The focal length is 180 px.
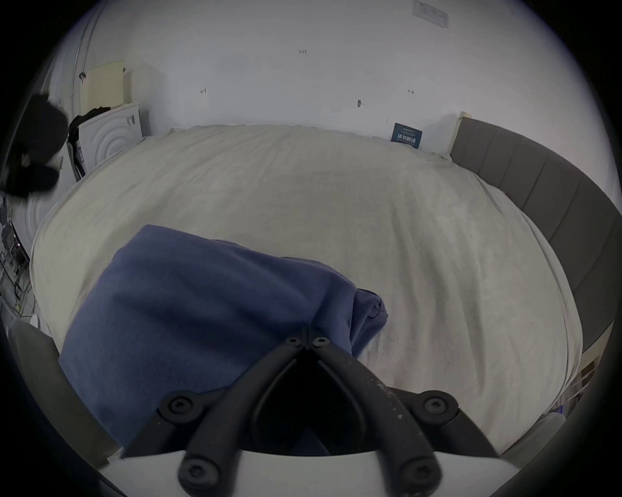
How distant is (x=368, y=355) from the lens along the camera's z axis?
0.387 ft

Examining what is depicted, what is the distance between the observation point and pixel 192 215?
0.20m

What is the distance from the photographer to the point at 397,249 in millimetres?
194

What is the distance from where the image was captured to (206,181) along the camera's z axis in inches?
10.48

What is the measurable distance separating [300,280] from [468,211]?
15.16 inches

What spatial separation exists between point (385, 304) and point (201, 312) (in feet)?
0.49

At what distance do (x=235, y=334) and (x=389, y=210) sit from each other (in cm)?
24.4

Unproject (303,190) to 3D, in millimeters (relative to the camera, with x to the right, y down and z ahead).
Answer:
(-11, -86, 261)

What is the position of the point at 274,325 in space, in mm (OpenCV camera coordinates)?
(-25, 52, 117)

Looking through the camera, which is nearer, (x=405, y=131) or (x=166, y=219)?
(x=166, y=219)

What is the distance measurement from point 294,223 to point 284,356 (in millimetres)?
155

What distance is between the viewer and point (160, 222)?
0.19 m

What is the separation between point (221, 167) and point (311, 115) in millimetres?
827

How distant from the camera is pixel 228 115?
88.2cm

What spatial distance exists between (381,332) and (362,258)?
7.7 centimetres

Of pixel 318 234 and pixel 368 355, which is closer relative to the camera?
pixel 368 355

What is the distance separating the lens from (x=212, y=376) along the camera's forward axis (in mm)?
91

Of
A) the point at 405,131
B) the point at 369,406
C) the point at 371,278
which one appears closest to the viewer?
the point at 369,406

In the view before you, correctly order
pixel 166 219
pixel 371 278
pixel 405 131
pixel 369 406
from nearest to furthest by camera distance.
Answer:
pixel 369 406 → pixel 371 278 → pixel 166 219 → pixel 405 131

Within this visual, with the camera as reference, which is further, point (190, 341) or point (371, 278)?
point (371, 278)

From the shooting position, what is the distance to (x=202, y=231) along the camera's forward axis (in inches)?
7.30

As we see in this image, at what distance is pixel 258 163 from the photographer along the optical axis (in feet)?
1.07

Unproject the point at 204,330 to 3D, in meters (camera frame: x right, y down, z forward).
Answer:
(-0.076, 0.059, 0.109)
